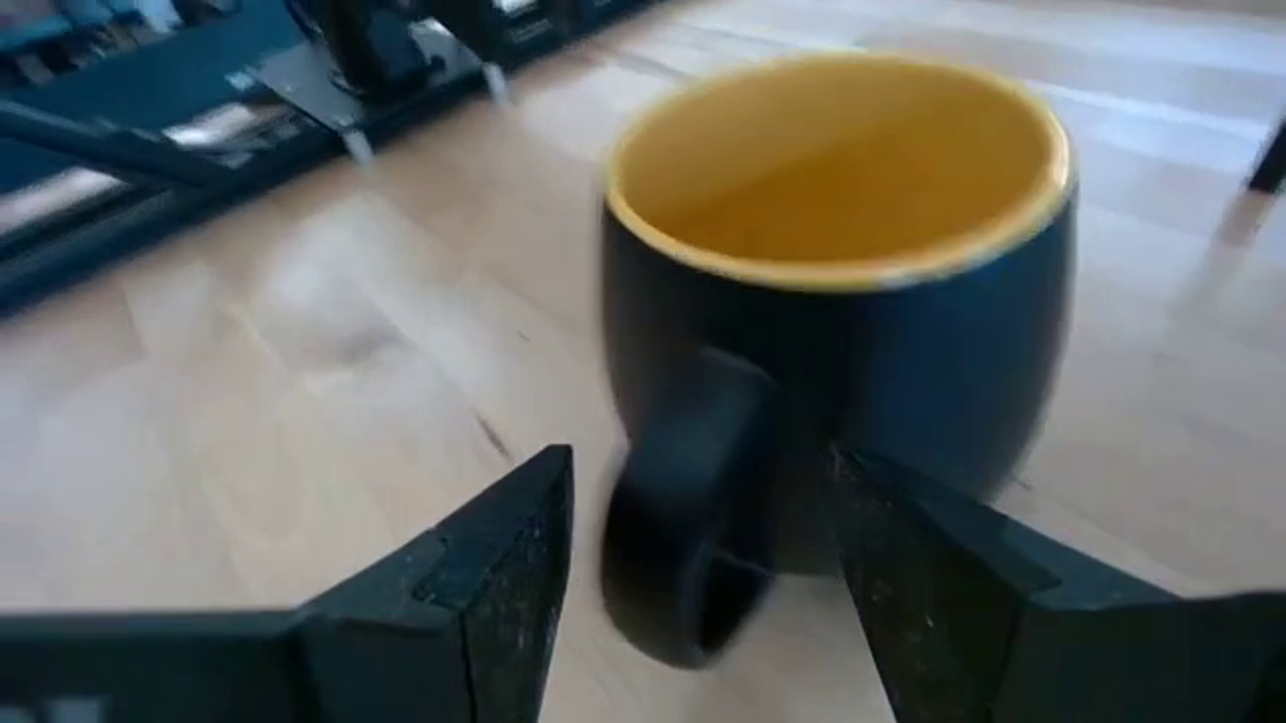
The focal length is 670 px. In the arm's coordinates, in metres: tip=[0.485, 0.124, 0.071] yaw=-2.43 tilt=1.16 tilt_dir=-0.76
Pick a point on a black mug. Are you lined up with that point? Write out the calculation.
Black mug: at (840, 189)
Spot straight below the gripper: (707, 474)
Gap right in the picture ≈ 0.041 m
Gap up in the picture ≈ 0.095 m
Picture right, in the arm's axes = (cos(yaw), sin(yaw)) = (cos(-2.43), sin(-2.43)) = (-0.757, -0.653)
Picture up, in the arm's axes = (-sin(yaw), cos(yaw)) = (0.653, -0.757)
Move = gap right * picture right + gap up * picture up = 0.041 * (-0.757, -0.653) + 0.095 * (0.653, -0.757) = (0.031, -0.099) m
Target = tip + move = (0.485, 0.124) + (0.031, -0.099) = (0.516, 0.025) m
Length of the move = sqrt(0.031^2 + (-0.099)^2) = 0.104 m
Lined up (within 0.02 m)? 0.104 >= 0.02, so no
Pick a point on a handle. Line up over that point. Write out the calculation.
Handle: at (686, 539)
Spot straight below the gripper: (707, 474)
Gap right in the picture ≈ -0.003 m
Gap up in the picture ≈ -0.012 m
Picture right, in the arm's axes = (cos(yaw), sin(yaw)) = (cos(-2.43), sin(-2.43)) = (-0.757, -0.653)
Picture up, in the arm's axes = (-sin(yaw), cos(yaw)) = (0.653, -0.757)
Move = gap right * picture right + gap up * picture up = -0.003 * (-0.757, -0.653) + (-0.012) * (0.653, -0.757) = (-0.006, 0.011) m
Target = tip + move = (0.485, 0.124) + (-0.006, 0.011) = (0.479, 0.135) m
Length of the move = sqrt((-0.006)^2 + 0.011^2) = 0.013 m
Lined up already (within 0.02 m)? 0.013 < 0.02, so yes
